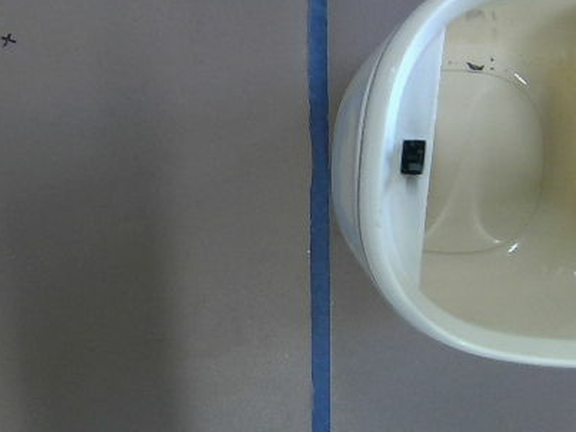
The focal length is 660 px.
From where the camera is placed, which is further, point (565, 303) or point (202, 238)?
point (202, 238)

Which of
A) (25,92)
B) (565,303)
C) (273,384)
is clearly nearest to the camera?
(565,303)

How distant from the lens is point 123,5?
1.130 ft

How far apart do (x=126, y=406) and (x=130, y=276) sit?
74 mm

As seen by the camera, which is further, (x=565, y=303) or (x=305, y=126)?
(x=305, y=126)

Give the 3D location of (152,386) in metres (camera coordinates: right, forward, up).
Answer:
(-0.076, 0.367, -0.095)

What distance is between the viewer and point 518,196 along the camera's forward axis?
36.4 cm

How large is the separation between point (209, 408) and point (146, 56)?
0.647ft

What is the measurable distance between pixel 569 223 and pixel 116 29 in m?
0.254

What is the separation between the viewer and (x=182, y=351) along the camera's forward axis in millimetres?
366

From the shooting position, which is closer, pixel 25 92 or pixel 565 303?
pixel 565 303

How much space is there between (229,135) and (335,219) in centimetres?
7.4

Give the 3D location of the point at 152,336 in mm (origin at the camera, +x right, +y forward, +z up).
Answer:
(-75, 365, -67)

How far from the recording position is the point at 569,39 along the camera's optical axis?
29.9cm

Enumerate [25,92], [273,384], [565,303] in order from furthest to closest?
[273,384] > [25,92] > [565,303]

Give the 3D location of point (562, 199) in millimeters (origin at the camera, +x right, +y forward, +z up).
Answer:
(140, 354, 9)

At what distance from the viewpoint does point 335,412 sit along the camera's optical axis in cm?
37.6

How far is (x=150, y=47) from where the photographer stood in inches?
13.70

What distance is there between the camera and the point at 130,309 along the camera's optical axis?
362 millimetres

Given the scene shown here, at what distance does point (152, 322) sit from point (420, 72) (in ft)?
0.695

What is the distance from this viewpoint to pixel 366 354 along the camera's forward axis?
373 millimetres

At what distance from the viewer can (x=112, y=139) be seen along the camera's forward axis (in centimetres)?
35.2

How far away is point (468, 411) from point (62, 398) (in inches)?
8.87
